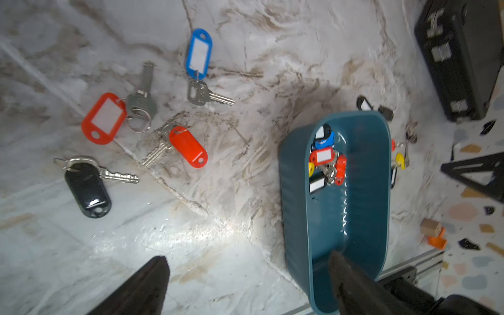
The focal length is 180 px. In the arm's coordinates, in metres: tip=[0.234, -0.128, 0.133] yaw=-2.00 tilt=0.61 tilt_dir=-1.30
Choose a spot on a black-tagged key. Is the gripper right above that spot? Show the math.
Black-tagged key: pixel (86, 186)
Where the gripper would land: (199, 202)
Offset right in the image: about -0.095 m
Offset up in the image: about 0.028 m
Image right, in the arm's axes = (cos(yaw), sin(yaw)) = (cos(-2.00), sin(-2.00)) = (-0.416, -0.909)
Image up, in the arm's axes = (-sin(yaw), cos(yaw)) = (0.909, -0.416)
Move = offset right * image right + offset up * image up = -0.095 * (-0.416, -0.909) + 0.028 * (0.909, -0.416) = (0.065, 0.075) m
New position = tip + move = (0.234, -0.128) + (0.065, 0.075) = (0.299, -0.053) m
Distance to move = sqrt(0.065^2 + 0.075^2) = 0.099 m
Lined up (within 0.02 m)? 0.099 >= 0.02, so no
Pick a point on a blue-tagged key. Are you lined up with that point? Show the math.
Blue-tagged key: pixel (200, 48)
Where the gripper would land: (199, 202)
Offset right in the image: about 0.004 m
Offset up in the image: about 0.152 m
Image right, in the arm's axes = (cos(yaw), sin(yaw)) = (cos(-2.00), sin(-2.00)) = (-0.416, -0.909)
Image up, in the arm's axes = (-sin(yaw), cos(yaw)) = (0.909, -0.416)
Move = offset right * image right + offset up * image up = 0.004 * (-0.416, -0.909) + 0.152 * (0.909, -0.416) = (0.137, -0.067) m
New position = tip + move = (0.234, -0.128) + (0.137, -0.067) = (0.371, -0.195) m
Distance to move = sqrt(0.137^2 + (-0.067)^2) = 0.153 m
Lined up (within 0.02 m)? 0.153 >= 0.02, so no
